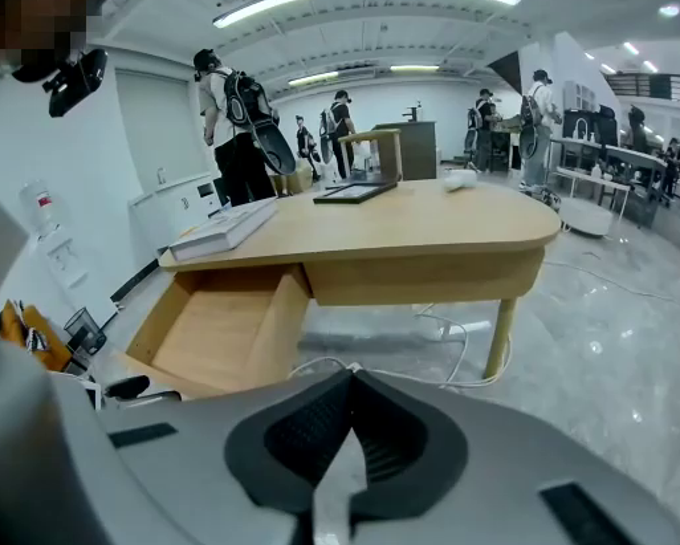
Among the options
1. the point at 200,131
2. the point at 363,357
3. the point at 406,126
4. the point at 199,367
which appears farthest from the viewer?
the point at 200,131

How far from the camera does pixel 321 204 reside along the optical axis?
50.0 centimetres

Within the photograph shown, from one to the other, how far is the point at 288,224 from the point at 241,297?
0.180m

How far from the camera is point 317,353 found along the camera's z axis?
64.7cm

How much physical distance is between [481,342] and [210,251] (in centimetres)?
76.9

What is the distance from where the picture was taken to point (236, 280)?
1.474ft

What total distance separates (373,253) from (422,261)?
0.083m

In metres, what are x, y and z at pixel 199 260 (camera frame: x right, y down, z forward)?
(-0.268, -0.023, 0.344)

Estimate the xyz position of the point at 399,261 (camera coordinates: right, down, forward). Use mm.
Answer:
(88, -16, 287)

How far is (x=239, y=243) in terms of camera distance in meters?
0.366

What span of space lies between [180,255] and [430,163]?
1.655 meters

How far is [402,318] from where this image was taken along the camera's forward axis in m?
0.698

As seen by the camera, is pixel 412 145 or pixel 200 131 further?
pixel 200 131

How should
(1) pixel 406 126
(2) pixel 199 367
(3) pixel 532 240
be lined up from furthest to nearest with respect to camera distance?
(1) pixel 406 126
(2) pixel 199 367
(3) pixel 532 240

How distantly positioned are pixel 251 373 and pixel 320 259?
165 millimetres

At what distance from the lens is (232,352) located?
12.02 inches

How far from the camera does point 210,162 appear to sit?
286.0 cm

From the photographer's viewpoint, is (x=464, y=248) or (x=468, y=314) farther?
(x=468, y=314)

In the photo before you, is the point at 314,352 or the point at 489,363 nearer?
the point at 489,363

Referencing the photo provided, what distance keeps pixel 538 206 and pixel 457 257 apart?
258 mm

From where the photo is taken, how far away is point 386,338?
64.2cm

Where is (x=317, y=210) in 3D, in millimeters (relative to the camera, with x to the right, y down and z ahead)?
(-54, -147, 464)

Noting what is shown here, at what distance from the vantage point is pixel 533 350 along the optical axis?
0.441m
